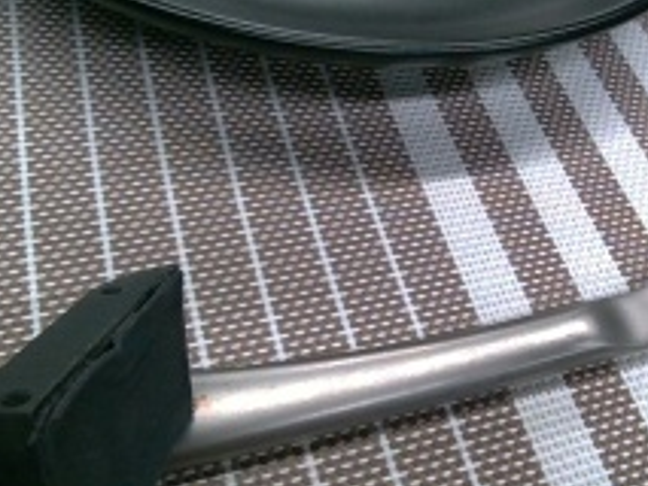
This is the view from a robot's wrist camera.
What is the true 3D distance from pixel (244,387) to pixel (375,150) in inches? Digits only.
2.4
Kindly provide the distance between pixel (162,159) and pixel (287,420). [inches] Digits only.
2.4
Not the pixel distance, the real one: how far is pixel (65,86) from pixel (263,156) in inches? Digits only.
1.8
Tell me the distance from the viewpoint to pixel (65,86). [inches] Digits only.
5.8
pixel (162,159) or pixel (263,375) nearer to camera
pixel (263,375)
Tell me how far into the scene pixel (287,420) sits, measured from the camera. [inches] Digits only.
4.2
